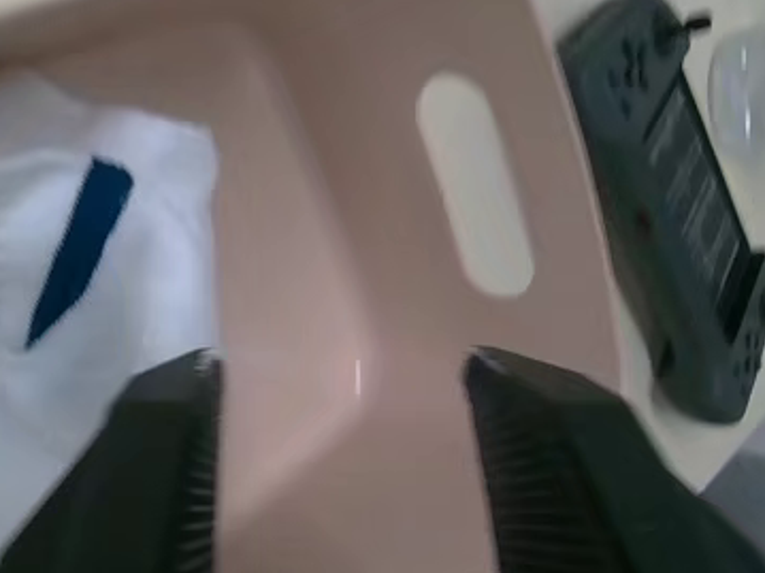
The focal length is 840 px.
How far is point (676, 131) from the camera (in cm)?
36.7
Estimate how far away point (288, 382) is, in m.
0.280
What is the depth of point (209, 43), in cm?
25.0
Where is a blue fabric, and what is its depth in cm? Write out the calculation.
Pixel: (105, 186)
Edges: (54, 322), (114, 167)
Span in the image = √((114 - 54)² + (322 - 167)²) = 166 px
Actual span ≈ 3.1 cm
Depth = focal length · actual span / span in the image = 840 · 3.1 / 166 = 15.7 cm
